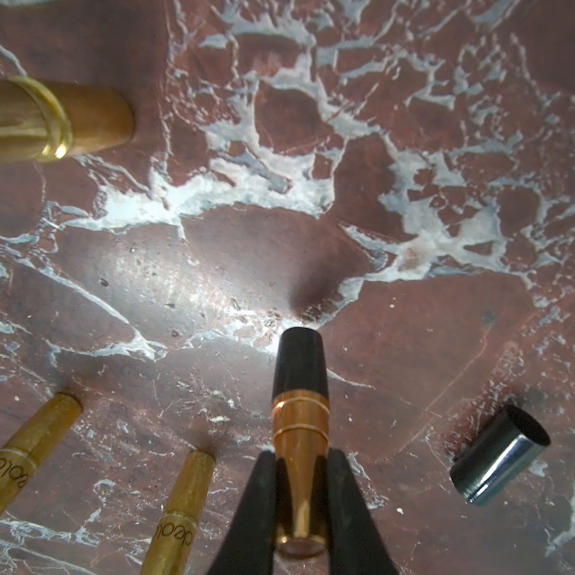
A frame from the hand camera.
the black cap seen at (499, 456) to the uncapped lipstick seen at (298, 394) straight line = 11.2 cm.
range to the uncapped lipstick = 10.5 cm.
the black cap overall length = 5.1 cm.
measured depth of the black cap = 15.0 cm.
